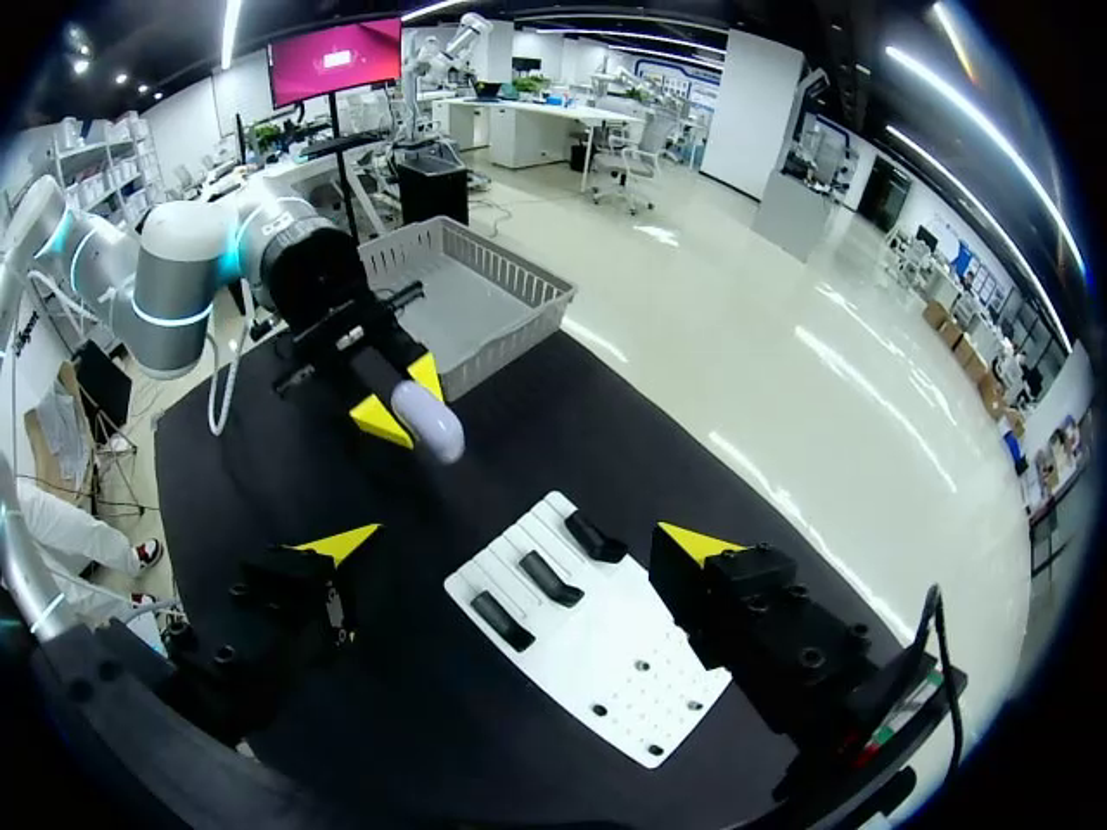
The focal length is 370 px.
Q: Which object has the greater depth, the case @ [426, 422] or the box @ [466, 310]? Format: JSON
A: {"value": "box"}
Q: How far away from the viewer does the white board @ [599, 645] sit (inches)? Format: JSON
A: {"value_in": 11.2}
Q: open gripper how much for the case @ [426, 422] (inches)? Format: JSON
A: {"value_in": 1.0}
